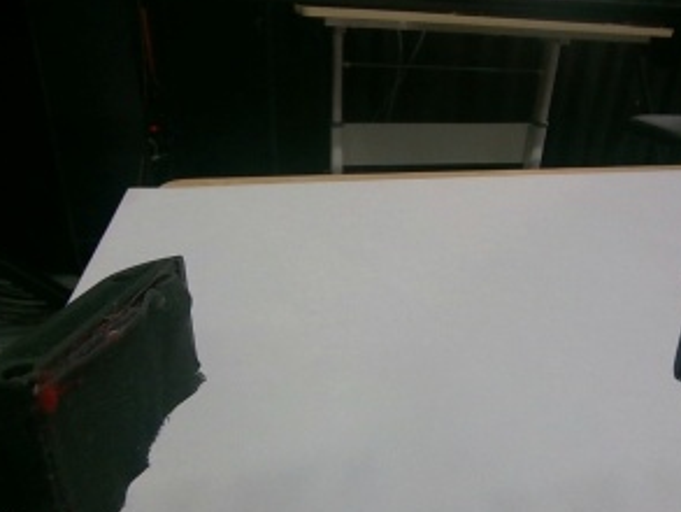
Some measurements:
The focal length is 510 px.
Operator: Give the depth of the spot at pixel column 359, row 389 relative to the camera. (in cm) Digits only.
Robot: 22.7
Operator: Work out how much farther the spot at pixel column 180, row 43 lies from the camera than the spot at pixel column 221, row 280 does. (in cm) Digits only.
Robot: 87.7
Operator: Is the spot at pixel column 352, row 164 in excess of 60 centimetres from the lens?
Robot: Yes.
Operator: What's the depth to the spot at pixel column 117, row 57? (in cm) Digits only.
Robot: 110.8
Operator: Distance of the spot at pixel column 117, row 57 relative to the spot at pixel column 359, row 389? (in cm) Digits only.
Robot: 110.8
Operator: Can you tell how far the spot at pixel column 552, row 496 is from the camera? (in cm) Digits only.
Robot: 17.5
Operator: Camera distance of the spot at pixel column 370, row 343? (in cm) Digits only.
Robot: 25.8
